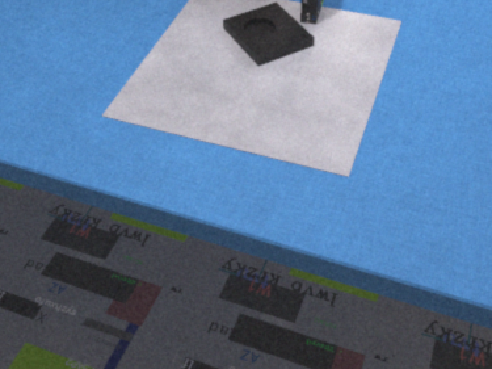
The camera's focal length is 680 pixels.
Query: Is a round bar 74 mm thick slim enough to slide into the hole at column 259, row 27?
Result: no
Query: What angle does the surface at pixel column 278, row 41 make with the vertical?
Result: 90°
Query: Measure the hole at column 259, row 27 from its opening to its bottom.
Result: 7 mm
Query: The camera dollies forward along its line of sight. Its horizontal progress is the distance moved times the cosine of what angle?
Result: 49°
